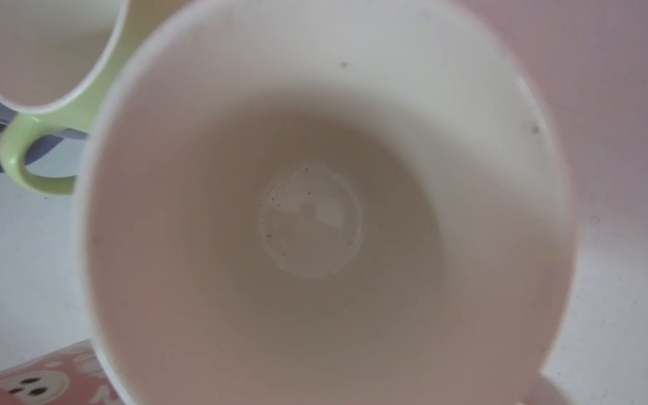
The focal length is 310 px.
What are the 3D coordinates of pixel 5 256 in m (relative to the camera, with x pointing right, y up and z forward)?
(-0.271, -0.043, 0.251)

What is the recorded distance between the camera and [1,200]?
25.5 cm

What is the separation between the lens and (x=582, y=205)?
165 mm

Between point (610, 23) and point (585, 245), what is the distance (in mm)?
104

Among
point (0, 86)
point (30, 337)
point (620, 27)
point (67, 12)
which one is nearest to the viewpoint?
point (0, 86)

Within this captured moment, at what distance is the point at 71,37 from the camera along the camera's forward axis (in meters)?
0.151

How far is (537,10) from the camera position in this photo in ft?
0.584

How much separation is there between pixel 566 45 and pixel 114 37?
8.15 inches

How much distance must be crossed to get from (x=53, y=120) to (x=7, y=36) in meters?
0.047

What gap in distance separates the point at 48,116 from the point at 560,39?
0.783 ft

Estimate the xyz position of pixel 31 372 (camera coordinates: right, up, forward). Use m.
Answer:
(-0.109, -0.059, 0.106)

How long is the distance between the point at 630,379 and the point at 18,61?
0.312m

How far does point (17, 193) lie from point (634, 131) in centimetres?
41.9

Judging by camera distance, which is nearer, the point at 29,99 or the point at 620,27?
the point at 29,99

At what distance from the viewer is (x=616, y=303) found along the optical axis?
15.8 cm

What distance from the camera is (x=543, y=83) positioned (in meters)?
0.174

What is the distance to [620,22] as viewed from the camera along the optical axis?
0.169m

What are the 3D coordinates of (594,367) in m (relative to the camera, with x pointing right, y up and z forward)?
(0.135, -0.078, 0.157)

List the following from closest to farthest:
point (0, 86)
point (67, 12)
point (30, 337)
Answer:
point (0, 86) < point (67, 12) < point (30, 337)

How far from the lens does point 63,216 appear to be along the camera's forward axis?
23.9cm

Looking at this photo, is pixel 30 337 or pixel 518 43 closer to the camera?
pixel 518 43

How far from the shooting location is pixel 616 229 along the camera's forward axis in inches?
6.35
